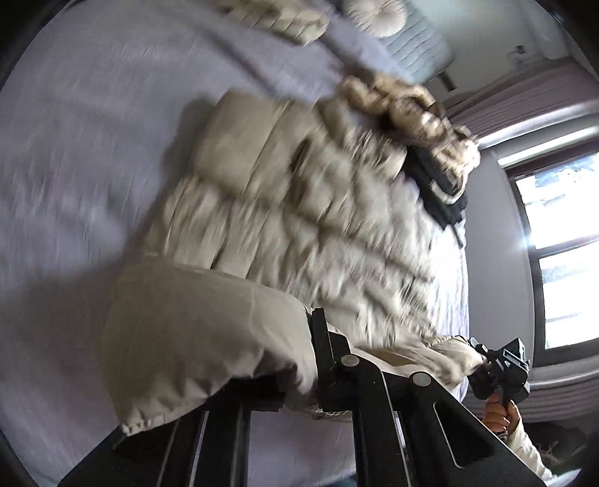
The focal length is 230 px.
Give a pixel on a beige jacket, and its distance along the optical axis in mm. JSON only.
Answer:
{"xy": [300, 225], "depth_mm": 299}

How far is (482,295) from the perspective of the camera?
97.8 cm

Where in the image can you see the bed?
(56, 157)

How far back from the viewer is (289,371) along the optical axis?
0.225 feet

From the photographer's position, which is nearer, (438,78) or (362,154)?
(362,154)

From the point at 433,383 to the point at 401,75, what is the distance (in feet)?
5.150

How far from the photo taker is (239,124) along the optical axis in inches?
10.73

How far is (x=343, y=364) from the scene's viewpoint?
7.7 centimetres

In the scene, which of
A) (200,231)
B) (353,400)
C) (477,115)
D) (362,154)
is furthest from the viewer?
(477,115)

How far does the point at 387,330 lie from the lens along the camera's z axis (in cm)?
34.0

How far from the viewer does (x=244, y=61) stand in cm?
34.9

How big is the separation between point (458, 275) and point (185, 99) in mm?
924

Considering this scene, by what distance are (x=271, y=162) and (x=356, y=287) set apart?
0.213 metres

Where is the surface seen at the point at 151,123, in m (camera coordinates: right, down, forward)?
(-0.203, -0.176, 0.230)

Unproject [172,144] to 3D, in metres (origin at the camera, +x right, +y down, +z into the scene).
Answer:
(-0.168, -0.141, 0.246)

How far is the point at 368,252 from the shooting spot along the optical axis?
1.200ft

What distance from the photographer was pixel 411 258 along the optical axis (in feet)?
1.425

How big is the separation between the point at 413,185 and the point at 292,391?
2.150 ft

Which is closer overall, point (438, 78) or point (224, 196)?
point (224, 196)
